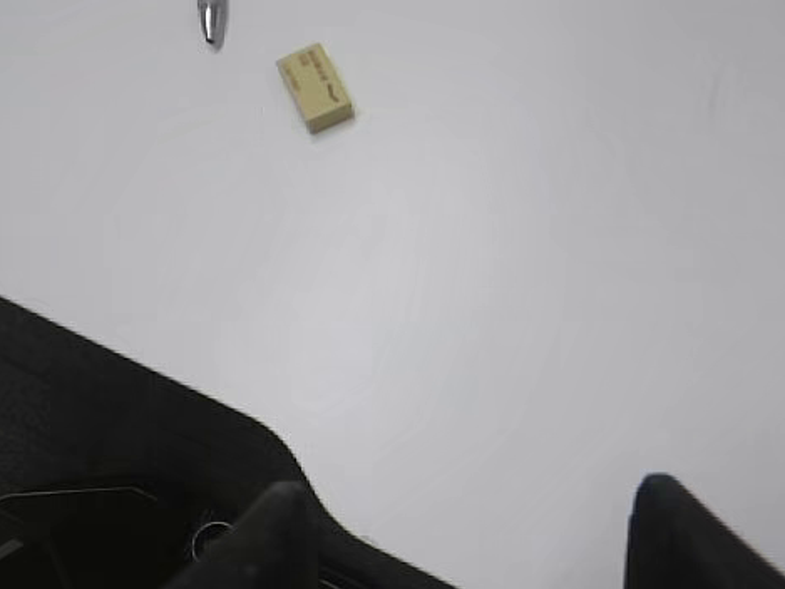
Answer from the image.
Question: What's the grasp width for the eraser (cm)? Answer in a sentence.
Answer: Side to side, the width of the eraser is about 2.1 centimeters.

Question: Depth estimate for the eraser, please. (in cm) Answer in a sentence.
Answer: The range from the camera to the eraser is 34.7 centimeters.

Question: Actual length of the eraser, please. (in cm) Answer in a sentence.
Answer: Lengthwise, the eraser comes in at around 3.5 centimeters.

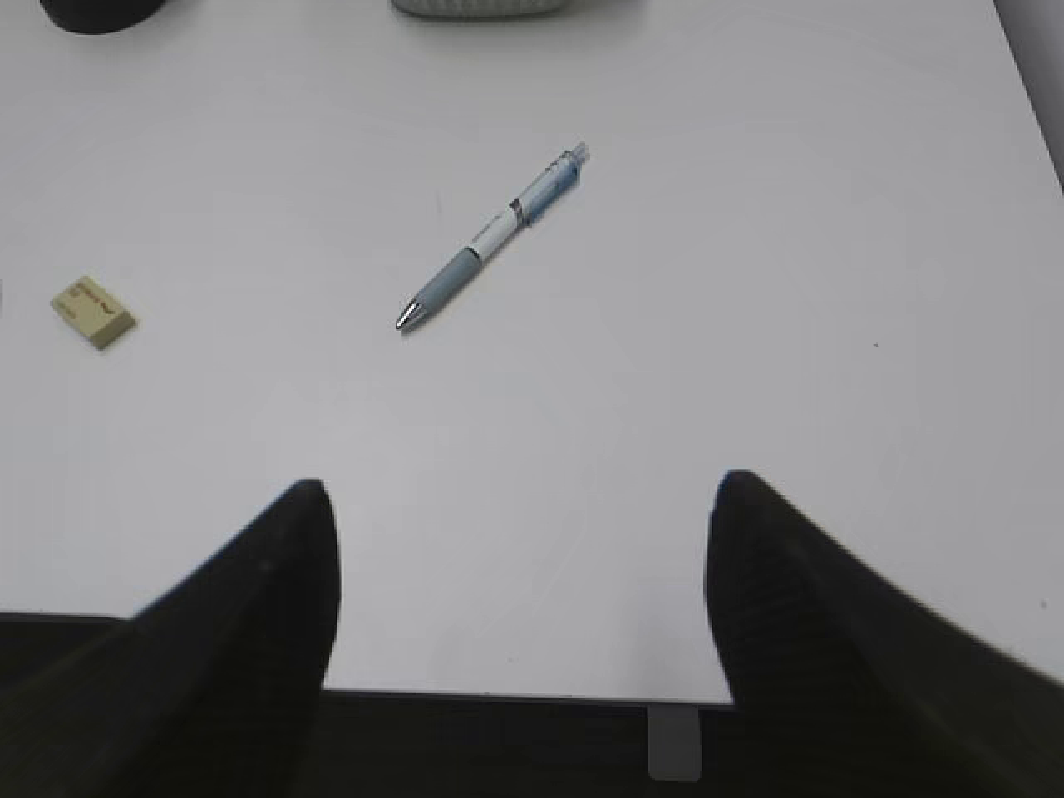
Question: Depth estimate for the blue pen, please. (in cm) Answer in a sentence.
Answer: The range from the camera to the blue pen is 39.8 centimeters.

